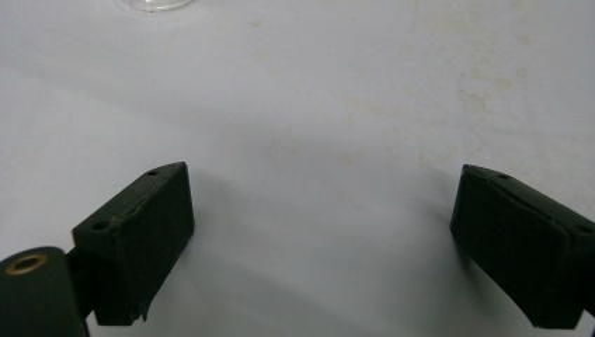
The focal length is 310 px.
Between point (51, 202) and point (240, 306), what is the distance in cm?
7.4

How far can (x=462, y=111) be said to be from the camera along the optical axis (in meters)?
0.12

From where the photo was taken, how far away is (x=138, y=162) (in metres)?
0.11

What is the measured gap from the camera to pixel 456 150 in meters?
0.12

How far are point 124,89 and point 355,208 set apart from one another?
0.344 feet

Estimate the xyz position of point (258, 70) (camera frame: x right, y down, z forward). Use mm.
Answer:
(-16, -42, 131)

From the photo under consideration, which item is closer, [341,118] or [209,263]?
[209,263]

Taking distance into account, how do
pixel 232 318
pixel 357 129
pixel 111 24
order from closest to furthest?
1. pixel 232 318
2. pixel 357 129
3. pixel 111 24

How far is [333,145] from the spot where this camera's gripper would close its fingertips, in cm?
1.6

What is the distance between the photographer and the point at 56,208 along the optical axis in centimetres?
10.2

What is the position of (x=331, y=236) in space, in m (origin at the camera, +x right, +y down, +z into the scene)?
(0.011, 0.022, 0.100)

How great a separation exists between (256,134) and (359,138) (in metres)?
0.04

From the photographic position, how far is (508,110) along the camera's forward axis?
125 mm

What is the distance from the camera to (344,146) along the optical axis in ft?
0.38

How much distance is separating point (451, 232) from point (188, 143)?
0.320 ft

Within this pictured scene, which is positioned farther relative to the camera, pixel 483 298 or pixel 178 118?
pixel 178 118

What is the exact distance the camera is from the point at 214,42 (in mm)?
138

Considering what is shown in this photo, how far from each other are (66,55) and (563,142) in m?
0.21

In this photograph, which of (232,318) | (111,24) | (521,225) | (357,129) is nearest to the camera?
(521,225)

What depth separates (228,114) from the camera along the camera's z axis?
12.1 cm

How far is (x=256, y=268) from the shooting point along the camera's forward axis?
9.5cm

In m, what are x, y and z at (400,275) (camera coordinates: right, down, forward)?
(0.032, 0.034, 0.095)

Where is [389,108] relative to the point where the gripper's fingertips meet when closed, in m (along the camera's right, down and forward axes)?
(0.029, -0.031, 0.011)

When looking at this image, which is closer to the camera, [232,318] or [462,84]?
[232,318]

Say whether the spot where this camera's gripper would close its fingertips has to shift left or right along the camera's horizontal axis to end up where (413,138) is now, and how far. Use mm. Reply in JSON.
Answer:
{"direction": "right", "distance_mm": 36}

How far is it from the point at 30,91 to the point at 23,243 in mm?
65

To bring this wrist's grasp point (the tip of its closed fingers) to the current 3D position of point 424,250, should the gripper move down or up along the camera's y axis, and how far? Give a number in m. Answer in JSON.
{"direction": "down", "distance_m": 0.020}
